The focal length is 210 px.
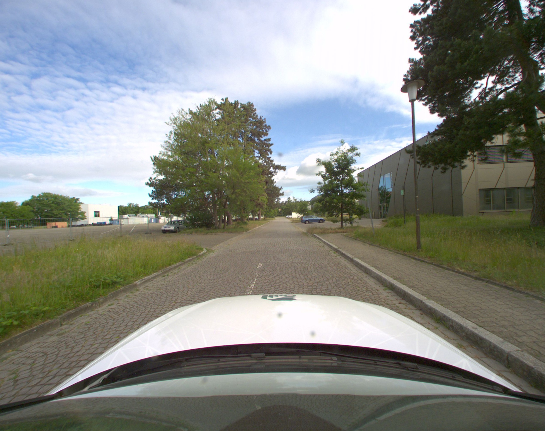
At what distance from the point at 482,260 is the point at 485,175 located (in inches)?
862

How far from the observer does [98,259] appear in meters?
5.64

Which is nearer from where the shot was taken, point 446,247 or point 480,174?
point 446,247

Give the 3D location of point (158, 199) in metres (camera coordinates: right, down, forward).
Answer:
(-14.86, -2.10, 27.77)

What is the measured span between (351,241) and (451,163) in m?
5.99

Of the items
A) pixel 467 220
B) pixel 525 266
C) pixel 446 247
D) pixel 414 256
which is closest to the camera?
pixel 525 266

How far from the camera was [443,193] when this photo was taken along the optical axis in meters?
22.3

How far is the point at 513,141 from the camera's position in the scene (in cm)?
591

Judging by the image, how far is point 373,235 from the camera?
10535mm

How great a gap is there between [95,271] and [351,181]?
15879mm

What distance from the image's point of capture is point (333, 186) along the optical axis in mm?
16743

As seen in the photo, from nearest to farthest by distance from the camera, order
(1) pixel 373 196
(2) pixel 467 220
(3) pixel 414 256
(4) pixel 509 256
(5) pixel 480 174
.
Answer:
(4) pixel 509 256 < (3) pixel 414 256 < (2) pixel 467 220 < (5) pixel 480 174 < (1) pixel 373 196

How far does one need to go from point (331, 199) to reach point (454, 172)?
1463 cm

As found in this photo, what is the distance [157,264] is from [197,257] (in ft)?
7.67

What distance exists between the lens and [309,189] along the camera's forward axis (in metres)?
18.6

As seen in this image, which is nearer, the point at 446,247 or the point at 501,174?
the point at 446,247

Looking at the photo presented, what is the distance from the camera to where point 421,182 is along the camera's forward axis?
25.8 meters

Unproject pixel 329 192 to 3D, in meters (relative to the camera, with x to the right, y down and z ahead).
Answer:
(4.99, -1.97, 18.29)

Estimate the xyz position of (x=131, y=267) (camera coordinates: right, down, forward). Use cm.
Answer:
(-404, 145, 612)

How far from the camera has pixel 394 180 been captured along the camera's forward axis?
32018 millimetres

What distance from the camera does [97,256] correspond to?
20.6 ft

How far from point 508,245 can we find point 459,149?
4.39 meters
